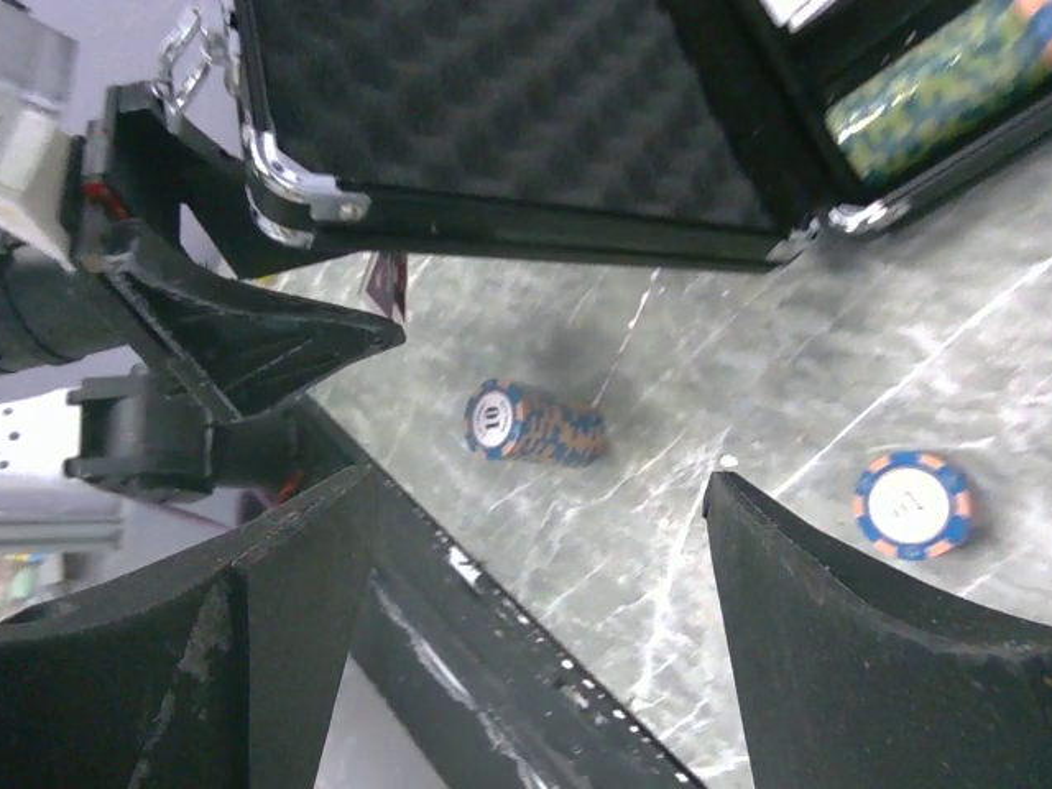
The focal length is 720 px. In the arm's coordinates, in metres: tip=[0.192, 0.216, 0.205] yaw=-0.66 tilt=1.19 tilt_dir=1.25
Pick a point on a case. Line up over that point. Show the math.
Case: pixel (609, 130)
Where the gripper would land: (863, 506)
Error right in the picture ≈ -0.048 m
Error up in the picture ≈ 0.141 m
Picture right, in the arm's axes = (cos(yaw), sin(yaw)) = (cos(-0.66), sin(-0.66)) = (0.790, -0.613)
Picture up, in the arm's axes = (-sin(yaw), cos(yaw)) = (0.613, 0.790)
Move = error right × picture right + error up × picture up = -0.048 × (0.790, -0.613) + 0.141 × (0.613, 0.790) = (0.049, 0.141) m
New position = tip + move = (0.192, 0.216) + (0.049, 0.141) = (0.241, 0.357) m
Distance to move = √(0.049² + 0.141²) = 0.149 m
Lined up already (within 0.02 m)? 0.149 ≥ 0.02, so no
